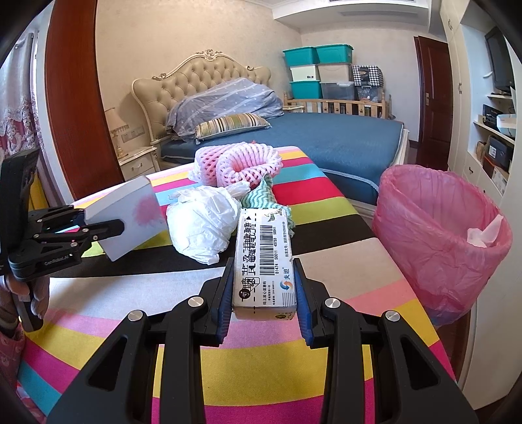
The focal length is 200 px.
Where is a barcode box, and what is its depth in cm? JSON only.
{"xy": [264, 261], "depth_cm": 11.4}
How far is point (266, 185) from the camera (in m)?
0.24
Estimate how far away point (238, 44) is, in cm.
211.2
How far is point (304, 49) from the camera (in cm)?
243.7
